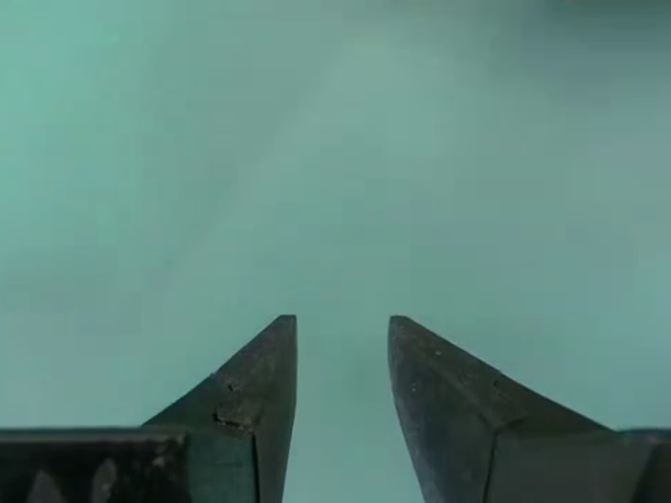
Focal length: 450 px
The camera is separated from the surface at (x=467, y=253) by 12.3 centimetres.
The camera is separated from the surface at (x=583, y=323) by 12.3 centimetres.
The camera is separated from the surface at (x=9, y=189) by 12.5 centimetres.
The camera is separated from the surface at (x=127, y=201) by 12.4 centimetres.
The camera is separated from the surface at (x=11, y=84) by 12.4 centimetres.
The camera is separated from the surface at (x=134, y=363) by 12.7 centimetres.
